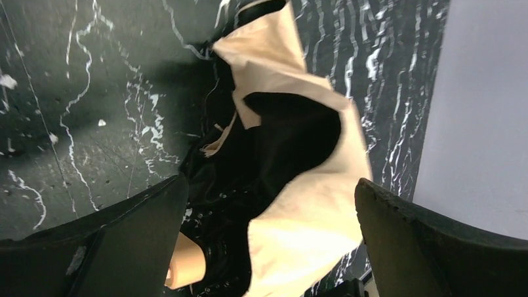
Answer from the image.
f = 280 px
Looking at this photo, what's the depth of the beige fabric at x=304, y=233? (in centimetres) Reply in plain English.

The camera is 22.0 centimeters from the beige fabric at x=304, y=233.

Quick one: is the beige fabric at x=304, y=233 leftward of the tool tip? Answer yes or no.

No.

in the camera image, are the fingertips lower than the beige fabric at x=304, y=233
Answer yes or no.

No.

